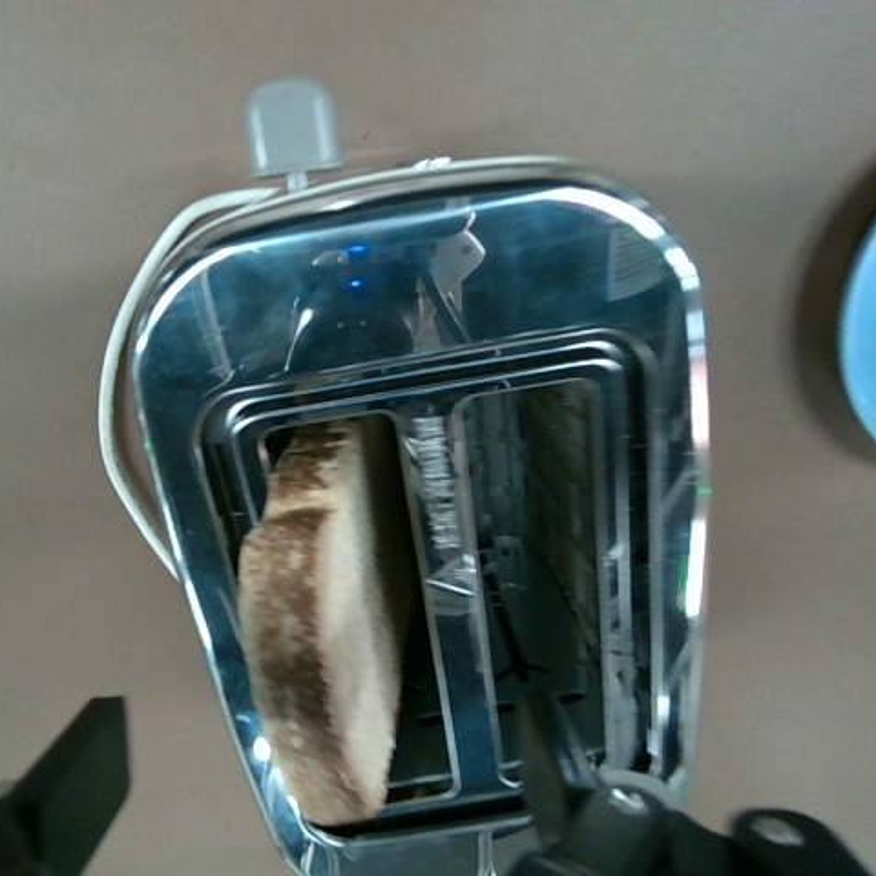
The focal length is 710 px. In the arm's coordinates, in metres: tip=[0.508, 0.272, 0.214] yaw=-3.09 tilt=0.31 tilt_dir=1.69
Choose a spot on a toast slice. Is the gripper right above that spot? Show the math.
Toast slice: pixel (323, 623)
Spot straight below the gripper: (328, 712)
Gap right in the picture ~ 0.000 m
Gap up in the picture ~ 0.020 m
Picture right, in the arm's axes = (cos(yaw), sin(yaw)) = (cos(-3.09), sin(-3.09)) = (-0.999, -0.052)
Picture up, in the arm's axes = (-sin(yaw), cos(yaw)) = (0.052, -0.999)
Move = gap right * picture right + gap up * picture up = 0.000 * (-0.999, -0.052) + 0.020 * (0.052, -0.999) = (0.001, -0.020) m
New position = tip + move = (0.508, 0.272) + (0.001, -0.020) = (0.509, 0.252) m
Distance to move = sqrt(0.001**2 + (-0.020)**2) = 0.02002 m
Lined up (within 0.02 m)? 0.02002 >= 0.02, so no
